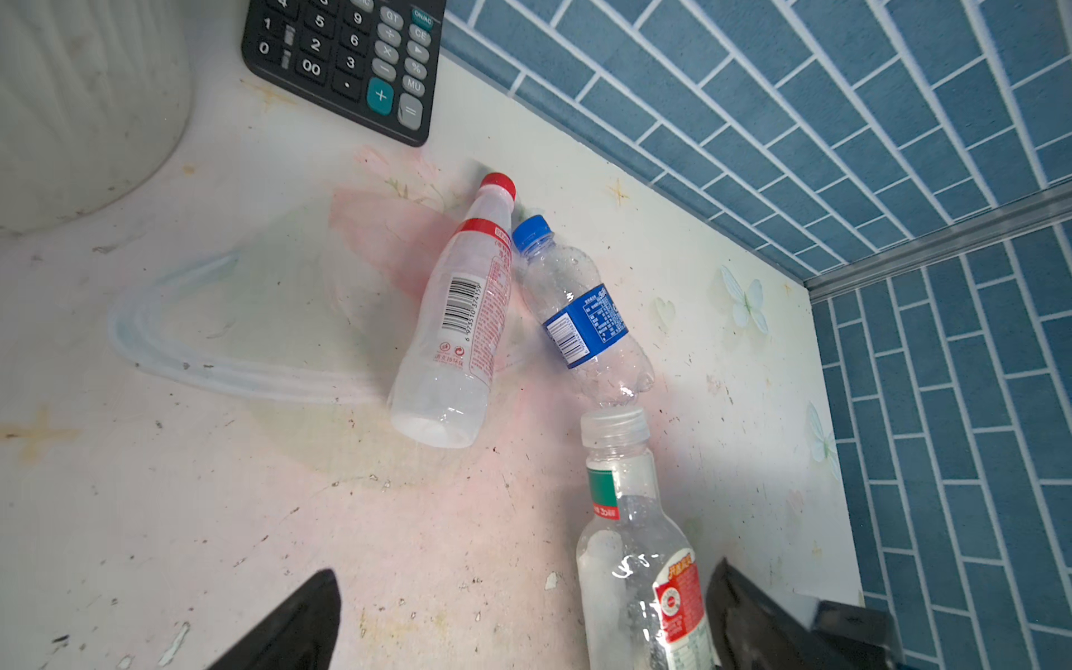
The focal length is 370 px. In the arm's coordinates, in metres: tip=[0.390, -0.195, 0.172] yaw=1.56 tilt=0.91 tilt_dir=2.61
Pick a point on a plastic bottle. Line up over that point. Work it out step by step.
Plastic bottle: pixel (441, 389)
Where the gripper would land: (370, 528)
Offset right in the image ≈ 0.018 m
Offset up in the image ≈ 0.070 m
Image right, in the arm's axes = (cos(yaw), sin(yaw)) = (cos(1.56), sin(1.56)) = (0.011, 1.000)
Image up, in the arm's axes = (-sin(yaw), cos(yaw)) = (-1.000, 0.011)
Move = offset right * image right + offset up * image up = 0.018 * (0.011, 1.000) + 0.070 * (-1.000, 0.011) = (-0.070, 0.019) m
Goal = tip + move = (0.390, -0.195) + (-0.070, 0.019) = (0.320, -0.176) m
Length of the move = sqrt((-0.070)^2 + 0.019^2) = 0.073 m
Already lined up (within 0.02 m)? 0.073 >= 0.02, so no
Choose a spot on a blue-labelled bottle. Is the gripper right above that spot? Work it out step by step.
Blue-labelled bottle: pixel (563, 291)
Where the gripper would land: (370, 528)
Offset right in the image ≈ 0.112 m
Offset up in the image ≈ 0.152 m
Image right, in the arm's axes = (cos(yaw), sin(yaw)) = (cos(1.56), sin(1.56)) = (0.011, 1.000)
Image up, in the arm's axes = (-sin(yaw), cos(yaw)) = (-1.000, 0.011)
Move = offset right * image right + offset up * image up = 0.112 * (0.011, 1.000) + 0.152 * (-1.000, 0.011) = (-0.151, 0.114) m
Goal = tip + move = (0.390, -0.195) + (-0.151, 0.114) = (0.239, -0.081) m
Length of the move = sqrt((-0.151)^2 + 0.114^2) = 0.189 m
Lined up (within 0.02 m)? 0.189 >= 0.02, so no
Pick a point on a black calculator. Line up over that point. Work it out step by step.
Black calculator: pixel (352, 54)
Where the gripper would land: (370, 528)
Offset right in the image ≈ -0.047 m
Offset up in the image ≈ 0.296 m
Image right, in the arm's axes = (cos(yaw), sin(yaw)) = (cos(1.56), sin(1.56)) = (0.011, 1.000)
Image up, in the arm's axes = (-sin(yaw), cos(yaw)) = (-1.000, 0.011)
Move = offset right * image right + offset up * image up = -0.047 * (0.011, 1.000) + 0.296 * (-1.000, 0.011) = (-0.297, -0.044) m
Goal = tip + move = (0.390, -0.195) + (-0.297, -0.044) = (0.093, -0.239) m
Length of the move = sqrt((-0.297)^2 + (-0.044)^2) = 0.300 m
Already lined up (within 0.02 m)? 0.300 >= 0.02, so no
